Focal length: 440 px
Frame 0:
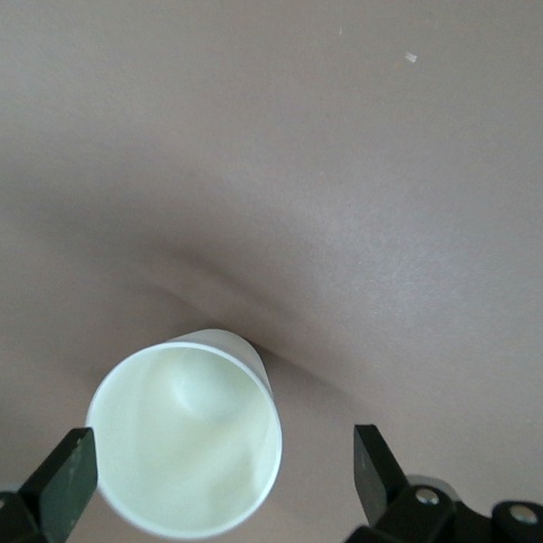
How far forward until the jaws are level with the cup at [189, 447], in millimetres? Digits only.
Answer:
42
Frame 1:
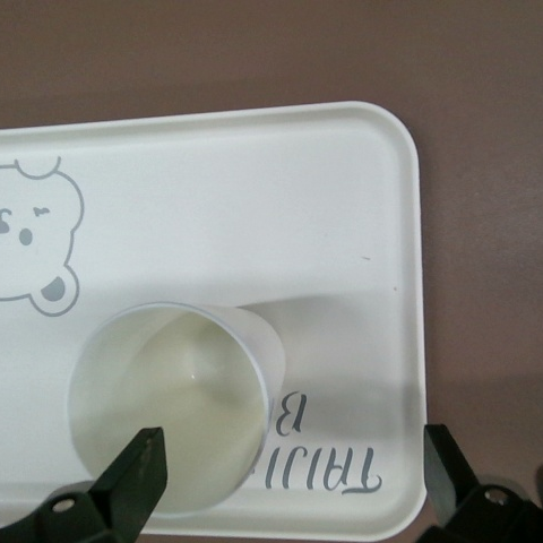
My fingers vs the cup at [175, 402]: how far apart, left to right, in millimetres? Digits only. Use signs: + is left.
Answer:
62
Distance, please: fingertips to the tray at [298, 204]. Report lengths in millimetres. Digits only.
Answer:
116
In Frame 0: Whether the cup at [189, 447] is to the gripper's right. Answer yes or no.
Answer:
No.
